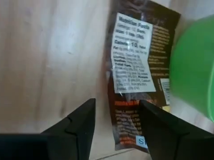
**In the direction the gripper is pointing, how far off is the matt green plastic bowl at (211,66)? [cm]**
1.2 cm

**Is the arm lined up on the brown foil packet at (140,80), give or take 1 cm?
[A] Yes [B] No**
[B]

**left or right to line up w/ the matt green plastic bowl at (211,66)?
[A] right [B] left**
[A]

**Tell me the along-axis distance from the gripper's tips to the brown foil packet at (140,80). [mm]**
16 mm

